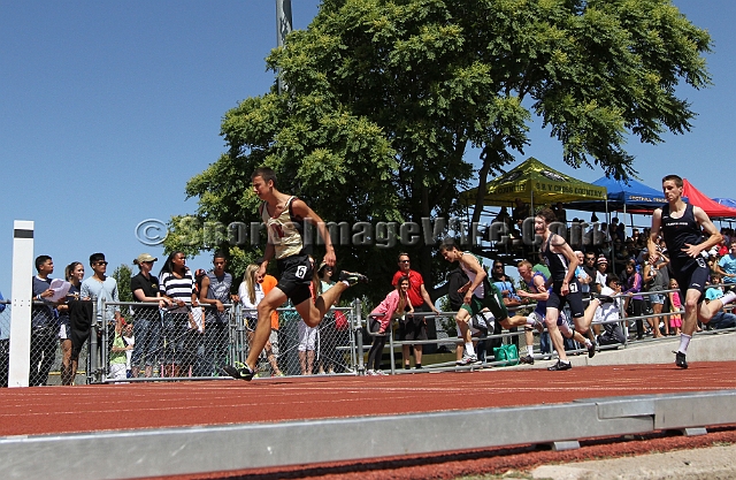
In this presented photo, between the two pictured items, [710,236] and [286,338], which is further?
[286,338]

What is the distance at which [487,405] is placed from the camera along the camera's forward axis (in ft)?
15.0

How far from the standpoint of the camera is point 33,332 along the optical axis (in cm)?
1200

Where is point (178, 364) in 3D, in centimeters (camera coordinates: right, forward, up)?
(-290, 1323, -191)

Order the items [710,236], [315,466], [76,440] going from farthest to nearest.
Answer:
[710,236], [315,466], [76,440]

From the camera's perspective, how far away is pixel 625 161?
1073 inches

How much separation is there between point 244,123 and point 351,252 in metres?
5.37

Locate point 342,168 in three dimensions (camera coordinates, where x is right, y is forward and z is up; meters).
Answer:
(-0.72, 24.08, 1.99)

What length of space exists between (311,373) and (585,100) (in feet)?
50.8

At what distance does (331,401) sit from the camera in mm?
5574

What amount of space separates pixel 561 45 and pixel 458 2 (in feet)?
11.0

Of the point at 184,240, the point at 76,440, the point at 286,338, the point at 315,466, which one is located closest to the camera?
the point at 76,440

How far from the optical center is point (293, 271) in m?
8.48

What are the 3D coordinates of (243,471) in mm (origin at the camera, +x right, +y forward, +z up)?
(-403, 2787, -747)

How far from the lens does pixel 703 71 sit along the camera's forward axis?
1137 inches

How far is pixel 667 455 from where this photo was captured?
11.5 ft

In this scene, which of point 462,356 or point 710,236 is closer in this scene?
point 710,236

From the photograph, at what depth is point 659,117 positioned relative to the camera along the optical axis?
28.4 m

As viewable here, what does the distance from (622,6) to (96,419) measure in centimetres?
2663

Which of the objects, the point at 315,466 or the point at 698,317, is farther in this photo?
the point at 698,317

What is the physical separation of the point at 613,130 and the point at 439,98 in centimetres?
541

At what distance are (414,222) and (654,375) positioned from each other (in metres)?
18.3

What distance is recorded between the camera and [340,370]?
48.9 ft
